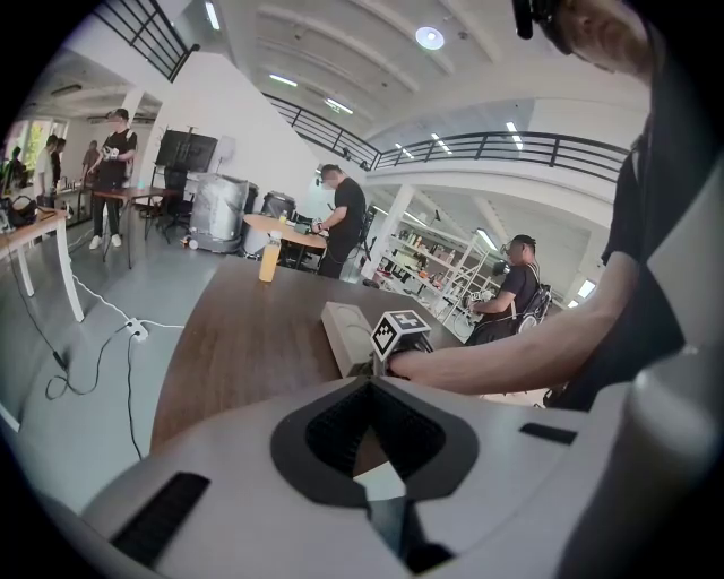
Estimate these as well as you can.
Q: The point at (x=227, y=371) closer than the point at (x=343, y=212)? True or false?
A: true
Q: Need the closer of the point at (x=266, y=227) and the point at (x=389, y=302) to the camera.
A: the point at (x=389, y=302)
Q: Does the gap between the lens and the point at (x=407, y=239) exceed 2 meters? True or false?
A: true
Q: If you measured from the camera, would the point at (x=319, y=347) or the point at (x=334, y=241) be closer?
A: the point at (x=319, y=347)
